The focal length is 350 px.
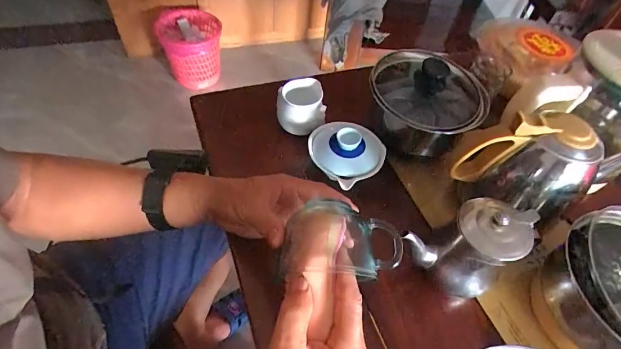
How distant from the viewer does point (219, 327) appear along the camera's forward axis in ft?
3.098

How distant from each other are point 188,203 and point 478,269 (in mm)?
323

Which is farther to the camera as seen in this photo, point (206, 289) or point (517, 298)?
point (206, 289)

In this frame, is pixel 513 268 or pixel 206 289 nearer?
pixel 513 268

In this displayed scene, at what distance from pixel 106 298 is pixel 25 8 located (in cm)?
142.5

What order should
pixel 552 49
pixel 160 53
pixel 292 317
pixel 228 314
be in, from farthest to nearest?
pixel 160 53
pixel 228 314
pixel 552 49
pixel 292 317

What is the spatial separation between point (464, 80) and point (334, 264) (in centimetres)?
37.7

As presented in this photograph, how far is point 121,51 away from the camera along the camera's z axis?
1.484 metres

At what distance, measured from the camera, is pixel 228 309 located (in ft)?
3.351

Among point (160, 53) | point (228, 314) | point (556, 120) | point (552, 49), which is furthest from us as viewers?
point (160, 53)

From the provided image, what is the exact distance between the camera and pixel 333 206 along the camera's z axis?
1.116ft

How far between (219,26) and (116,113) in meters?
0.596

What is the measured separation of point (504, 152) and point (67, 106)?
1.669 metres

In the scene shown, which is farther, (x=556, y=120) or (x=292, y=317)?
(x=556, y=120)

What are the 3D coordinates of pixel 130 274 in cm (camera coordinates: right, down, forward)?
(-27.8, 15.5, 54.7)

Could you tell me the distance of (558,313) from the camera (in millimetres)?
400

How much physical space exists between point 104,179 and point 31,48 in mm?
1467

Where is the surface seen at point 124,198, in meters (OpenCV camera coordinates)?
(-0.212, 0.028, 0.402)

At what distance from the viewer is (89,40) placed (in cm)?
148.6

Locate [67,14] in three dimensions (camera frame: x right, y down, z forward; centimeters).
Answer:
(-94.2, -61.9, 137.3)

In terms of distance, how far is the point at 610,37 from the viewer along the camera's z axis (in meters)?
0.464

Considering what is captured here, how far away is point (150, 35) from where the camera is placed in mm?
1321

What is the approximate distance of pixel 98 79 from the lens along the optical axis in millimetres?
1512
